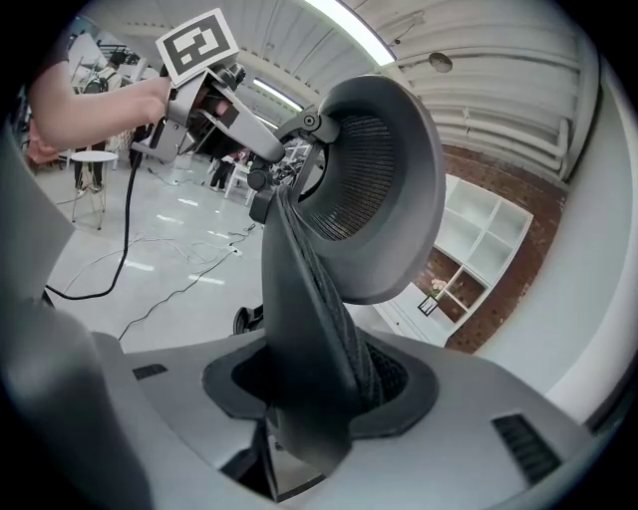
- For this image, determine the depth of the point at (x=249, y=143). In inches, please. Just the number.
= 5.0
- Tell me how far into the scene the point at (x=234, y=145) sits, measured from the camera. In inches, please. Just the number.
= 6.4
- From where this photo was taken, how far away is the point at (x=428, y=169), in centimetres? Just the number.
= 8.4
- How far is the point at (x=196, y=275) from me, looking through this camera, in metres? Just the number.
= 1.115
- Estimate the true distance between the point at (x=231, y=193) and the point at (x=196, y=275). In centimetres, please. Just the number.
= 303.5
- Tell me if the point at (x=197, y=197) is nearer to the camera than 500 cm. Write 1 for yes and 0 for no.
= 1
